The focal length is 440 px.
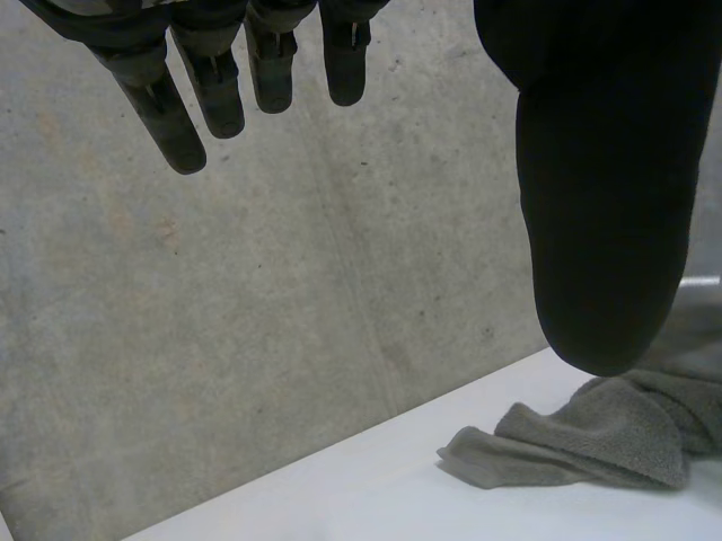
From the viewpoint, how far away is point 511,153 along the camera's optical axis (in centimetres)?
82.0

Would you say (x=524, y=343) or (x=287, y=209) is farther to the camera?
(x=524, y=343)

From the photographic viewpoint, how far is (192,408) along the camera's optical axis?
66.9cm

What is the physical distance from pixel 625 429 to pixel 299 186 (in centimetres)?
54.0

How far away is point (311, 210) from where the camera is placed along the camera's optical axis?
0.712m

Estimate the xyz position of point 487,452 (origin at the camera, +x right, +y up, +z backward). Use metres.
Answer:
(0.152, -0.216, -0.534)

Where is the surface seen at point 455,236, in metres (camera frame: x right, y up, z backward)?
(0.165, 0.068, -0.787)

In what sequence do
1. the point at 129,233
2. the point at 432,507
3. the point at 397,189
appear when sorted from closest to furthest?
the point at 432,507 → the point at 129,233 → the point at 397,189

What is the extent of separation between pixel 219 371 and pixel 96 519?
268 mm

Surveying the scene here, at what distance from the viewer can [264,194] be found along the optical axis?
0.689 metres

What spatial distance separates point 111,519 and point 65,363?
239mm

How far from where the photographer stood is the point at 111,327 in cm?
63.3

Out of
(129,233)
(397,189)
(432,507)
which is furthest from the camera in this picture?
(397,189)

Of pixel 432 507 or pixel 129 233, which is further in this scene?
pixel 129 233

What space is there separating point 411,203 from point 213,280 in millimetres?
347

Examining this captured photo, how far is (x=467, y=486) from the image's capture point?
0.546 meters

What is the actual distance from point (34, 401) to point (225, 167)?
42.4 centimetres

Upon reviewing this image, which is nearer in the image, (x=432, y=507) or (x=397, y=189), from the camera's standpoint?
(x=432, y=507)

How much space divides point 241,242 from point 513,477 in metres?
0.490

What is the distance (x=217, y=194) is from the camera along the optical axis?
66.9 centimetres

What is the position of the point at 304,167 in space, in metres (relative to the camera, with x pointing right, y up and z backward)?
(-0.092, 0.171, -0.706)

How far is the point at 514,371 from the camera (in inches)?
31.45

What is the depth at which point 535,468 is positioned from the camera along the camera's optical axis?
1.641 ft
